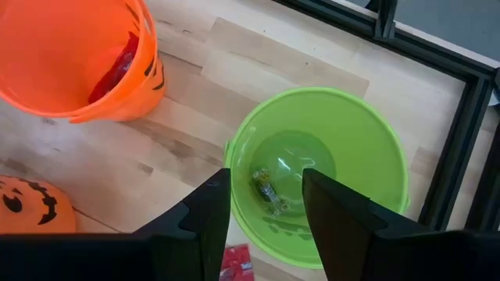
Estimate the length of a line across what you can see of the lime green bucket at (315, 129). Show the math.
True size ≈ 14.4 cm
Edge pixels: (238, 221), (385, 121)
Size in pixels = √((385 − 238)² + (221 − 121)²) = 178 px
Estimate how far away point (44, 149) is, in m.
0.322
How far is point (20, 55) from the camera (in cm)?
24.5
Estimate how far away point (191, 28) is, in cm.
34.2
